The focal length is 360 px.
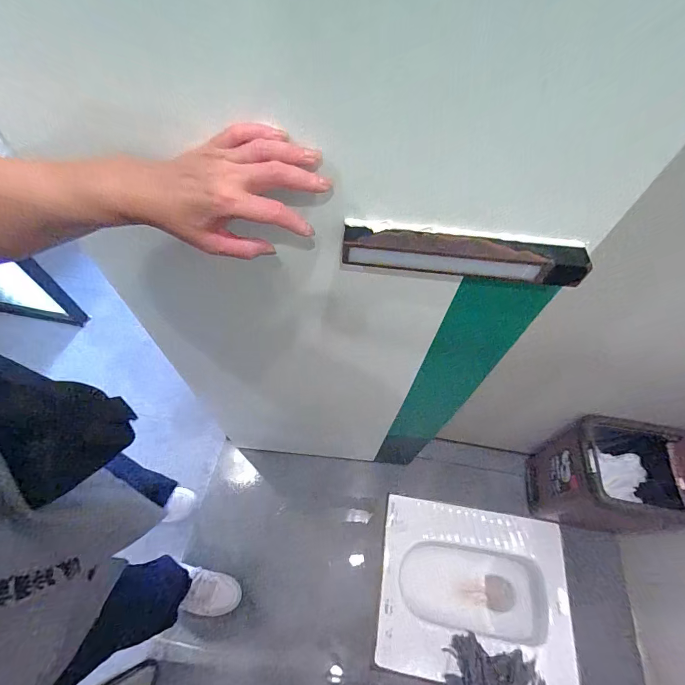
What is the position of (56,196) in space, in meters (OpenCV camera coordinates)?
(-0.230, -0.117, 0.286)

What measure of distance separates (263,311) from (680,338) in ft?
2.530

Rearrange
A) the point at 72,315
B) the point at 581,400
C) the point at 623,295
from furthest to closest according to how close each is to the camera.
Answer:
the point at 72,315, the point at 581,400, the point at 623,295

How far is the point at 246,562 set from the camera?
103.2 cm

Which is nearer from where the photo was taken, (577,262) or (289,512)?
(577,262)

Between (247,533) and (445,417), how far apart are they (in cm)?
72.8

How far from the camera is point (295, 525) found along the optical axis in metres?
1.087

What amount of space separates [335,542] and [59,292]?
1.336 m

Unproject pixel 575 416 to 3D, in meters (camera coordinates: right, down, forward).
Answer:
(0.585, 0.186, 0.896)

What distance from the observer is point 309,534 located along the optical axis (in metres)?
1.076

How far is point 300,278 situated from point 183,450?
109.1 cm

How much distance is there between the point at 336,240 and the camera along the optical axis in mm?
398

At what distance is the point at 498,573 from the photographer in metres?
1.055

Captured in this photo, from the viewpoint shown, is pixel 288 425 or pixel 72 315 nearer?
pixel 288 425

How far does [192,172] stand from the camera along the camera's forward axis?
0.290 meters

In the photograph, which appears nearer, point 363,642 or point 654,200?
point 654,200

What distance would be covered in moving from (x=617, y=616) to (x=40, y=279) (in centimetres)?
203.5

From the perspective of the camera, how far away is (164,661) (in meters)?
0.866

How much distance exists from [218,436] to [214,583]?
47.6cm

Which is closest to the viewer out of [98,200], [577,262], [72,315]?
[98,200]

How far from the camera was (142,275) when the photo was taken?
0.458 m

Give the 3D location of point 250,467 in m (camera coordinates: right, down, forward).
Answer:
(-0.297, 0.404, 1.152)

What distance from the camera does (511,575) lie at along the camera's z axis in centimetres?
103.9
